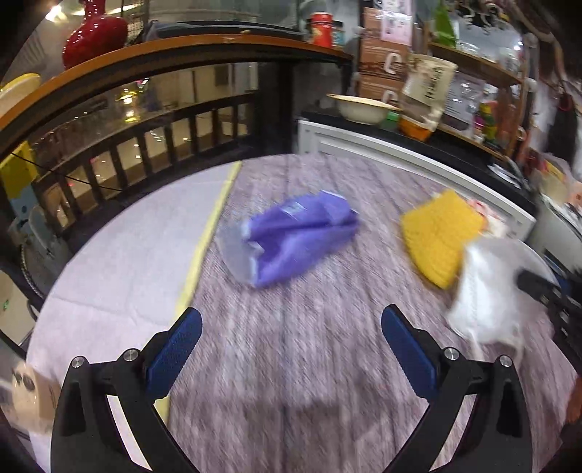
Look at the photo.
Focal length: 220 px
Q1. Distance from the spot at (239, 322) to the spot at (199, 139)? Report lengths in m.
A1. 1.179 m

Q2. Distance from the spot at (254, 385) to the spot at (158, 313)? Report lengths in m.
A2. 0.111 m

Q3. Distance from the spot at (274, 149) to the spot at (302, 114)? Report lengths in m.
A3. 0.604 m

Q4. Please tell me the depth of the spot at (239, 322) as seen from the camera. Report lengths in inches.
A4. 6.9 in

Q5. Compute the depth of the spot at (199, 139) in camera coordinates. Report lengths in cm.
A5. 105.2 cm

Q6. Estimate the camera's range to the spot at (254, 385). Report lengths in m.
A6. 0.138 m

